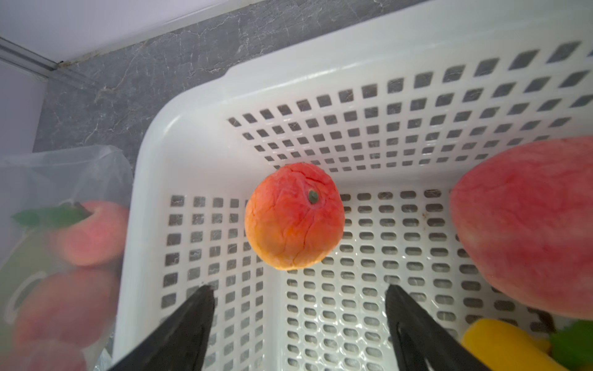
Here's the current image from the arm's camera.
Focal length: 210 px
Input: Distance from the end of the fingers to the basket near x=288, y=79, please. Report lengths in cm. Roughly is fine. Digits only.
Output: 9
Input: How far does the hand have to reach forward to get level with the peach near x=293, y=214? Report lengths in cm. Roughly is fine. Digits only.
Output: 3
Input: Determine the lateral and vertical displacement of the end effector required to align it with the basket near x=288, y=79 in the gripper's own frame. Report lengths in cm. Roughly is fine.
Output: 1 left; 8 up
